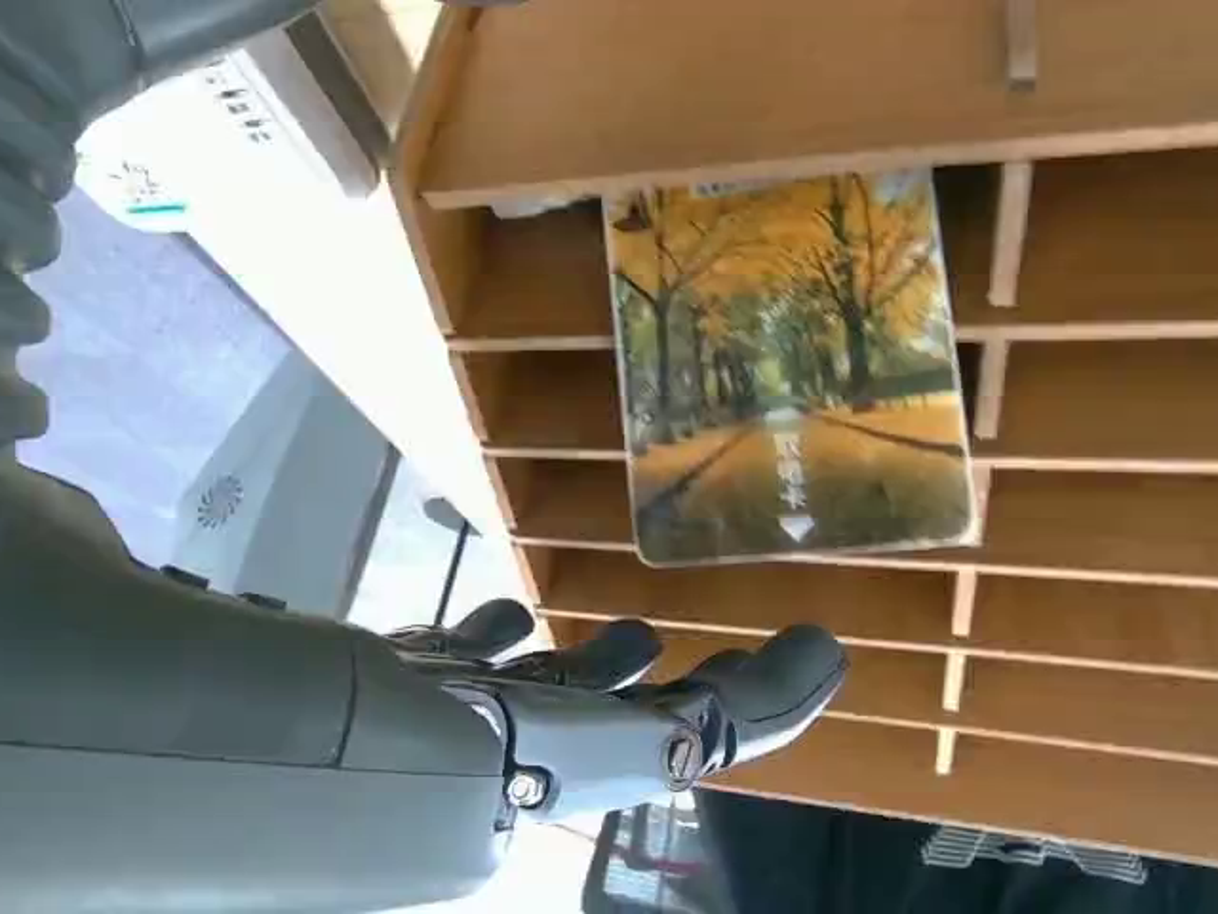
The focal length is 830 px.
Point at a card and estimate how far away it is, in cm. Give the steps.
Location: (786, 364)
Edge pixels: (622, 382), (955, 354)
Size in the image = sqrt((955 - 622)^2 + (382 - 354)^2) = 334 px
Actual size: about 5.4 cm
Distance = focal length * actual size / size in the image = 830 * 5.4 / 334 = 13.4 cm
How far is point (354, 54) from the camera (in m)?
0.200
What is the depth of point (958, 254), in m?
0.136
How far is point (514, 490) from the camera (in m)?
0.190
